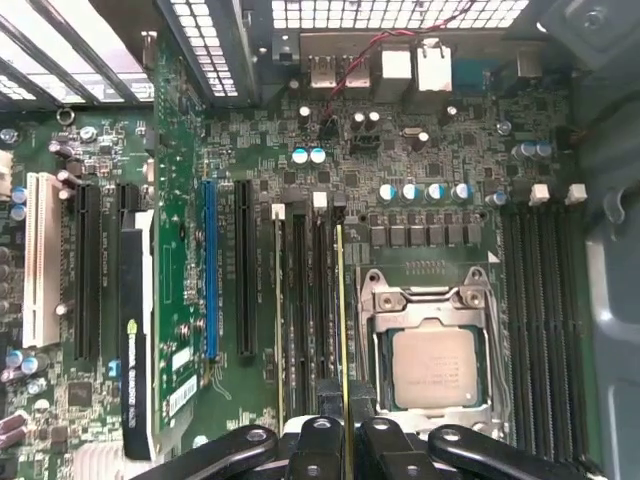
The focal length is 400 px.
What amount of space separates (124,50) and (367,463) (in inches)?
6.89

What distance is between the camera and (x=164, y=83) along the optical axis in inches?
5.89

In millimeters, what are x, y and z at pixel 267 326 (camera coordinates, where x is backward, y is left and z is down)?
(-208, 27, 42)

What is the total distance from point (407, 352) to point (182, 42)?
0.175 m

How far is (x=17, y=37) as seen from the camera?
152 mm

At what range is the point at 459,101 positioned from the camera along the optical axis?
0.730 feet

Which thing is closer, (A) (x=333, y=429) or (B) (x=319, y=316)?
(A) (x=333, y=429)

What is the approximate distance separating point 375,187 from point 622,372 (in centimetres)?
15.6

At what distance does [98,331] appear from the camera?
0.668ft

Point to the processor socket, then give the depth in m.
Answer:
(431,360), 0.203 m

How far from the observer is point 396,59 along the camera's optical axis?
7.61 inches

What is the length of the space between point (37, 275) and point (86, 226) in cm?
3.2

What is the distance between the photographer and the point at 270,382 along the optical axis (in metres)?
0.206

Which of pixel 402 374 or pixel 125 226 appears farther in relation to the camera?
pixel 402 374

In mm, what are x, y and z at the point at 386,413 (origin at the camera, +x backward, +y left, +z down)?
(-201, -35, 85)

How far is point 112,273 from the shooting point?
8.14 inches

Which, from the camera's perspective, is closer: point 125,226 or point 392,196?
point 125,226

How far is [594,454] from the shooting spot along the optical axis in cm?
20.6
